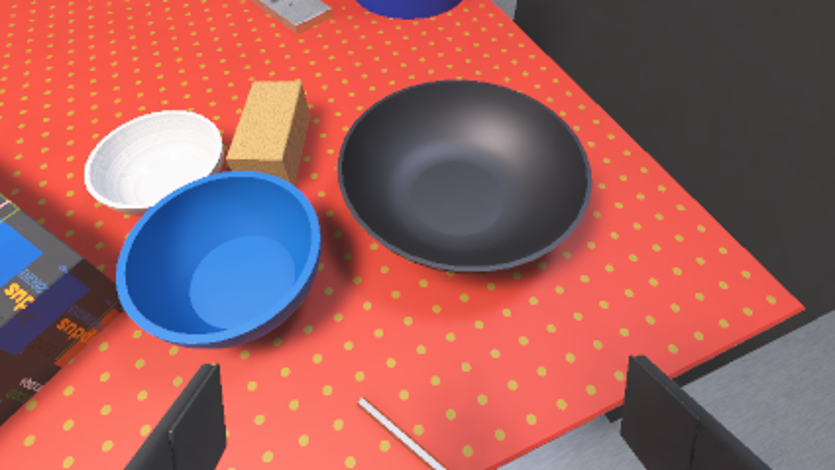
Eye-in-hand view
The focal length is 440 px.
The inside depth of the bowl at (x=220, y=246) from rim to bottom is 0.041 meters.
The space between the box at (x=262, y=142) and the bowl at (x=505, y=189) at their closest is 0.040 meters.
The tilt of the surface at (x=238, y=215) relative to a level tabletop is 57°.
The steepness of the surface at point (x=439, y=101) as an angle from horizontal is 59°.
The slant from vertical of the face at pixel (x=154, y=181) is 89°.
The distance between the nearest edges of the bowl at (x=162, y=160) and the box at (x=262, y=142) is 0.007 meters.
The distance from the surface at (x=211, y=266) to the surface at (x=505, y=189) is 0.212 meters.
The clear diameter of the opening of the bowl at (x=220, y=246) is 0.104 meters.
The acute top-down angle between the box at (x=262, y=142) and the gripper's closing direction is 86°.
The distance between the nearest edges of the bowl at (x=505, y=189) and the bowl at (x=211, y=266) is 0.019 meters.
